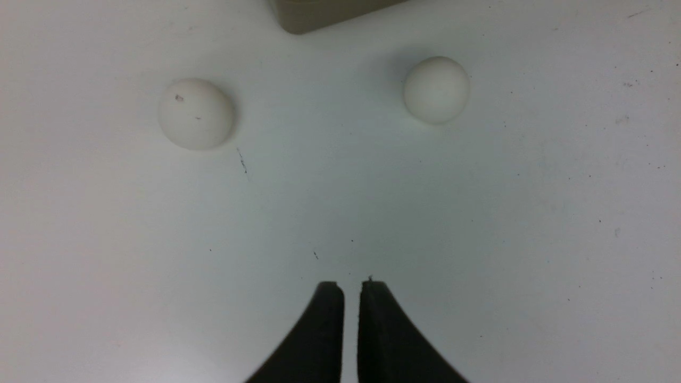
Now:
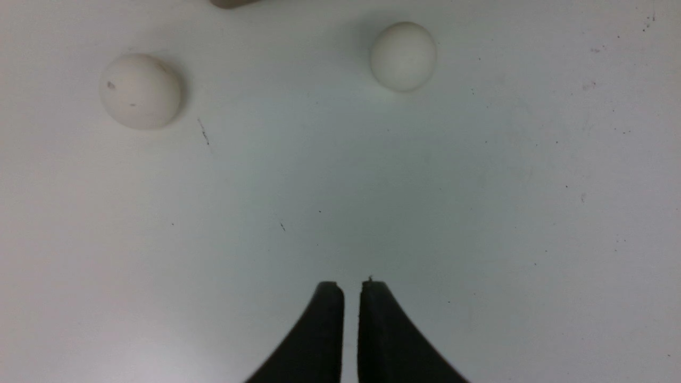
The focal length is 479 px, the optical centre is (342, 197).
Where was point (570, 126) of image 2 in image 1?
[604, 160]
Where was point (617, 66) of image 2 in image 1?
[651, 101]
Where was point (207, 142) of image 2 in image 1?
[246, 171]
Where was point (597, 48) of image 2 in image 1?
[631, 83]
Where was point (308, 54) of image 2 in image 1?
[344, 87]
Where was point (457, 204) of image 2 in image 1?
[490, 236]
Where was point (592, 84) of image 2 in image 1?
[626, 118]
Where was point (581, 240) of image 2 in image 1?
[616, 275]
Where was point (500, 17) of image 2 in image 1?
[532, 52]
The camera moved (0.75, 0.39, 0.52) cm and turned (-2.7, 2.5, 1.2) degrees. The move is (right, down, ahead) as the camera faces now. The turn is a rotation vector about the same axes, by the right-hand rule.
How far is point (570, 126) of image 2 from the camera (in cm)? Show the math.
Same point in image 1: (604, 160)
Lens distortion: small
Corrected for the turn = (604, 160) rotated by (2.7, -2.5, -1.2) degrees = (578, 133)
Shift in x = 578 − 570 = 8 px, too small to triangulate
Depth by eye ≈ 33.5 cm
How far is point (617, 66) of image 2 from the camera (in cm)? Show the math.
Same point in image 1: (651, 101)
Lens distortion: small
Corrected for the turn = (651, 101) rotated by (2.7, -2.5, -1.2) degrees = (623, 74)
Shift in y = 74 − 66 = 8 px, too small to triangulate
Depth by eye ≈ 35.5 cm
